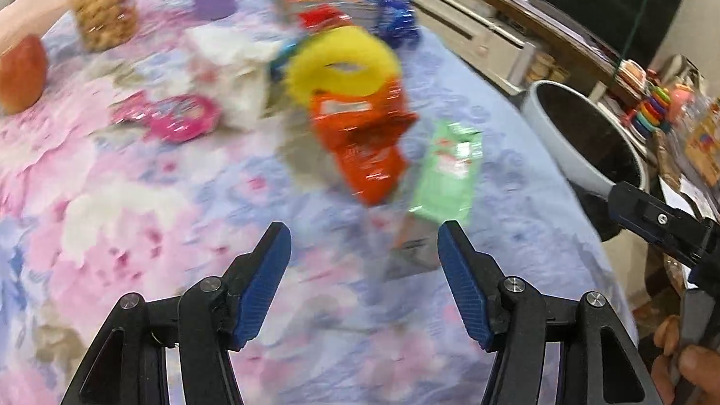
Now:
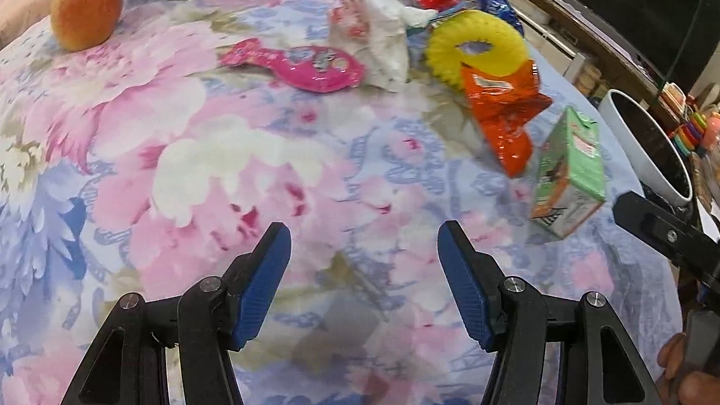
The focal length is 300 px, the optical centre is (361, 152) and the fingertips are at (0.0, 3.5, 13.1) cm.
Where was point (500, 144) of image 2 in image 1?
[351, 173]
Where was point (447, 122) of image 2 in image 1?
[304, 153]
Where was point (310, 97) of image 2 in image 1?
[172, 147]
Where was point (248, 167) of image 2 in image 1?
[121, 217]
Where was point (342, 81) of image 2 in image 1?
[196, 129]
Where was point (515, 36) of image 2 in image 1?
[378, 50]
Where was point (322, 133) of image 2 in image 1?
[179, 181]
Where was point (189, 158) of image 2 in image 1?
[84, 211]
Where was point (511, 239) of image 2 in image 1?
[361, 274]
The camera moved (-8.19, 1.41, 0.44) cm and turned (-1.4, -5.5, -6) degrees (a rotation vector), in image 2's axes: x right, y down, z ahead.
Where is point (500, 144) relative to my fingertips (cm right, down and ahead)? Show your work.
Match in image 1: (351, 173)
Lens distortion: too large to triangulate
Depth ≈ 18.7 cm
Right of the camera ≈ 9.4 cm
Down from the camera ≈ -0.5 cm
From the fingertips = (right, down, depth) − fingertips = (9.4, -0.5, 18.7) − (0.0, 3.5, 13.1) = (9.4, -4.0, 5.6) cm
Between the fingers? no
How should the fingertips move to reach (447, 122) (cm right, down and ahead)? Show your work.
Match in image 1: (304, 153)
Lens distortion: small
Without the rotation = (304, 153) rotated by (1.4, 5.5, 6) degrees = (334, 141)
Shift in x = 334 − 447 = -113 px
Pixels from centre = 334 − 361 = -27 px
Depth = (focal length × move right − pixels from centre × move ahead) / shift = (300 × (-8.19) − (-27) × 0.44) / (-113) = (-2457 − (-11.88)) / (-113) = -2445.12 / (-113) = 21.6 cm
Right of the camera ≈ 6.4 cm
Down from the camera ≈ -2.3 cm
From the fingertips = (right, down, depth) − fingertips = (6.4, -2.3, 21.6) − (0.0, 3.5, 13.1) = (6.4, -5.8, 8.5) cm
Between the fingers? no
